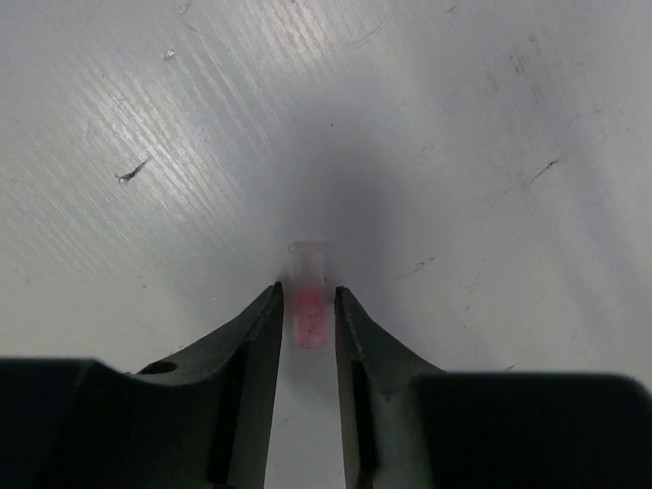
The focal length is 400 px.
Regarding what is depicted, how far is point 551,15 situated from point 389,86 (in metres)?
0.054

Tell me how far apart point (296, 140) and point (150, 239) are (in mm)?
63

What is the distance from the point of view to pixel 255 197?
0.455ft

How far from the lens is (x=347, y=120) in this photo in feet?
0.431

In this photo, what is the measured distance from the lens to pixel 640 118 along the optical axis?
0.136 meters

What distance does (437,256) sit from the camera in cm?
14.9

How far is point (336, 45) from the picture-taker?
124mm

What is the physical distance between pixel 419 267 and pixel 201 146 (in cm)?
8.9

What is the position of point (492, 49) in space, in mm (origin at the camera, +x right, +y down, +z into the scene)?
(54, -63, 126)

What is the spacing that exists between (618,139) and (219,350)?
148 millimetres

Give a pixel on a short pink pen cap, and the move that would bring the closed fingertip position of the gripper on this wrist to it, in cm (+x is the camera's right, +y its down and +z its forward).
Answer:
(307, 305), offset (-0.1, 0.4, 0.3)

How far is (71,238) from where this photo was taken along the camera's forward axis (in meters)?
0.141

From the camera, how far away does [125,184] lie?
0.443 feet

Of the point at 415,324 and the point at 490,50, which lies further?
the point at 415,324

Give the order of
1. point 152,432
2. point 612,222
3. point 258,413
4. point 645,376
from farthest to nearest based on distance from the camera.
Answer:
point 645,376 > point 612,222 > point 258,413 > point 152,432

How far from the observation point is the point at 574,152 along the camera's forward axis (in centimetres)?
13.8

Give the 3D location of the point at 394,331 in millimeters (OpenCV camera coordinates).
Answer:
(28, 34, 159)

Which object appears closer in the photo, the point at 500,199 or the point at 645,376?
the point at 500,199
